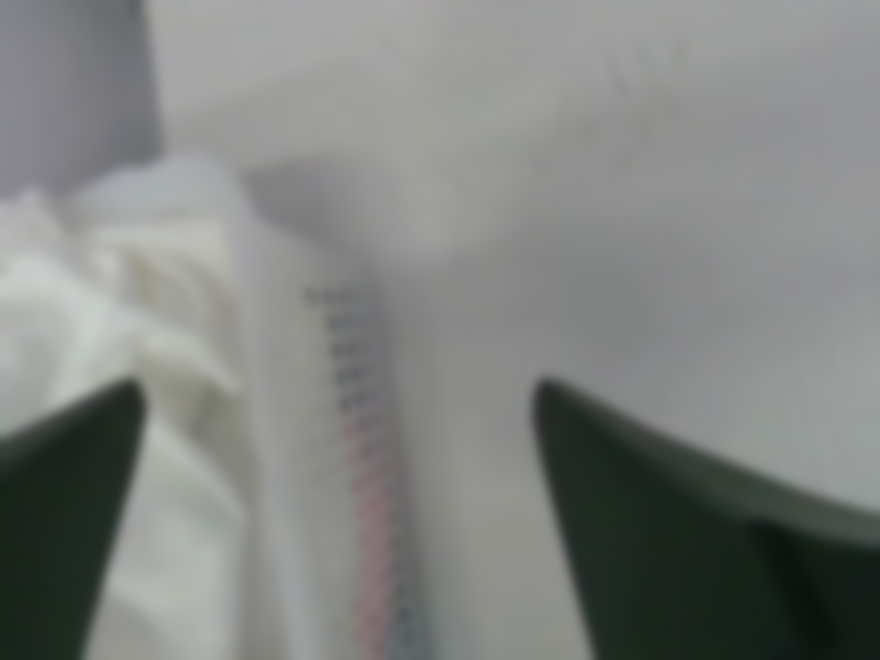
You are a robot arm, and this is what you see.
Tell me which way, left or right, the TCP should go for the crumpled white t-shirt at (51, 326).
left
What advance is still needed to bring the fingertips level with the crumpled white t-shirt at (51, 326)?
around 2.8 inches
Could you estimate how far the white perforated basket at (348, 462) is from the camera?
around 10.1 inches
